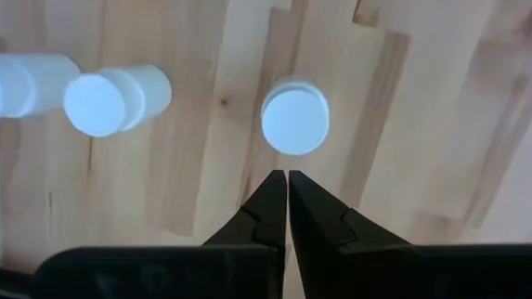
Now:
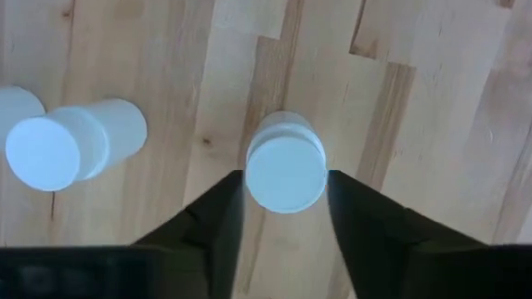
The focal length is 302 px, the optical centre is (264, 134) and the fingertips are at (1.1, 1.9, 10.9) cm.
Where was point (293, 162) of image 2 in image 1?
[303, 110]
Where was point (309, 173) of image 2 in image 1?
[316, 119]
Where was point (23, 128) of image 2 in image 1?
[79, 84]
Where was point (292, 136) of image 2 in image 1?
[301, 90]
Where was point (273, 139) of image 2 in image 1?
[284, 92]
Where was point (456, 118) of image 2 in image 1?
[446, 82]
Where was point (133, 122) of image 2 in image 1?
[160, 84]
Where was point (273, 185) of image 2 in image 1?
[285, 130]
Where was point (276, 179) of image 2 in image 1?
[288, 125]
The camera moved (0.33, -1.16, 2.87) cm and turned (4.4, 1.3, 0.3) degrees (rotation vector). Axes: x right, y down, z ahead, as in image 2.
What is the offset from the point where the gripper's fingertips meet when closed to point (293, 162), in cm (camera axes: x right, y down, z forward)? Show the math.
Same point in image 1: (303, 110)
Lens distortion: small
Corrected for the turn = (303, 110) rotated by (-4.4, -1.3, -0.3) degrees = (296, 133)
Disparity in y = 133 − 162 = -29 px
Pixels from centre = 133 − 134 = -1 px
Depth = (focal length × move down − pixels from centre × move ahead) / disparity = (302 × (-1.16) − (-1) × 2.87) / (-29) = (-350.32 − (-2.87)) / (-29) = -347.45 / (-29) = 12.0 cm
Right of the camera = (x − centre x) × depth / focal length = (293 − 264) × 12.0 / 302 = 1.2 cm
Down from the camera = (y − centre y) × depth / focal length = (162 − 134) × 12.0 / 302 = 1.1 cm
Offset = (right, down, depth) − fingertips = (1.2, 1.1, 12.0) − (1.1, 1.9, 10.9) = (0.1, -0.8, 1.1) cm
Between the fingers? maybe
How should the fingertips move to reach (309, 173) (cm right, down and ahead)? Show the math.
Same point in image 1: (316, 119)
Lens distortion: small
Corrected for the turn = (316, 119) rotated by (-4.4, -1.3, -0.3) degrees = (309, 142)
Disparity in y = 142 − 173 = -31 px
Pixels from centre = 142 − 134 = 8 px
Depth = (focal length × move down − pixels from centre × move ahead) / disparity = (302 × (-1.16) − 8 × 2.87) / (-31) = (-350.32 − 22.96) / (-31) = -373.28 / (-31) = 12.0 cm
Right of the camera = (x − centre x) × depth / focal length = (309 − 264) × 12.0 / 302 = 1.8 cm
Down from the camera = (y − centre y) × depth / focal length = (173 − 134) × 12.0 / 302 = 1.5 cm
Offset = (right, down, depth) − fingertips = (1.8, 1.5, 12.0) − (1.1, 1.9, 10.9) = (0.7, -0.4, 1.1) cm
Between the fingers? maybe
